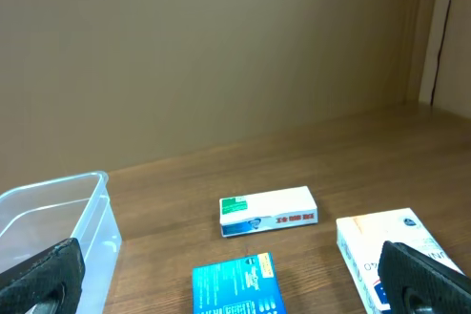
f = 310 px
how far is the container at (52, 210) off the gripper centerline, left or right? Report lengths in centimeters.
23.8 cm left, roughly.

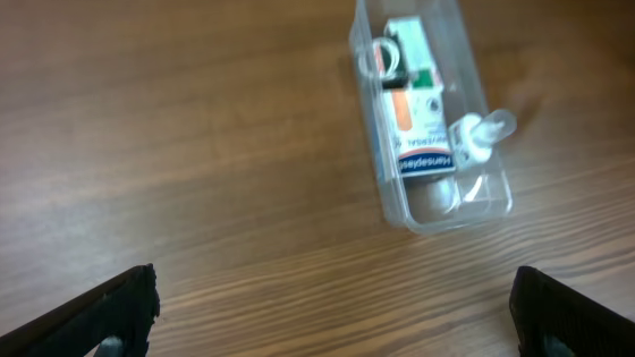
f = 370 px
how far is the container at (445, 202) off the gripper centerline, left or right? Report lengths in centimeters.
14.7 cm right, roughly.

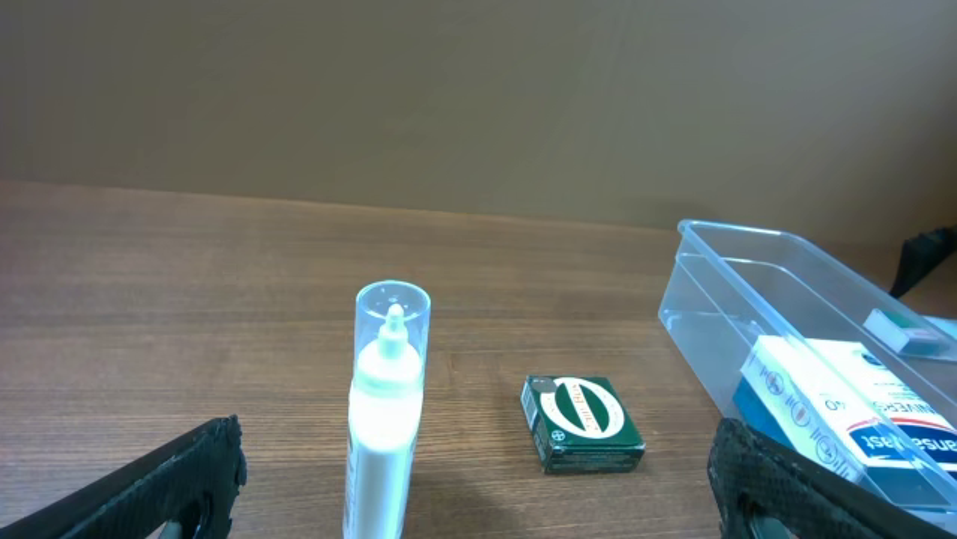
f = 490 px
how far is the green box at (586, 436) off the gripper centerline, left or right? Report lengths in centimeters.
6.7 cm right, roughly.

